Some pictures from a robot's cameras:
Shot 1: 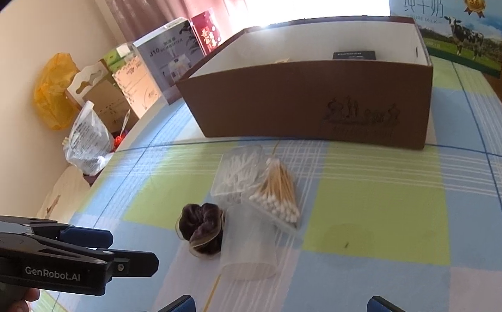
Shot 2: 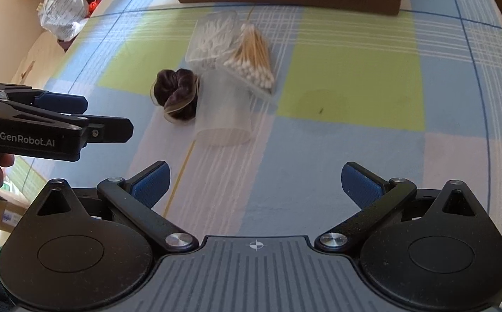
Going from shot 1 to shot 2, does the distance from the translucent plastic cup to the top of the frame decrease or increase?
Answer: decrease
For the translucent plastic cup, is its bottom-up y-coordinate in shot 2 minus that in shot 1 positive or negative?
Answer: positive
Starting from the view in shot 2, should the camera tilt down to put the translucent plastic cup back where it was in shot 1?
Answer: no
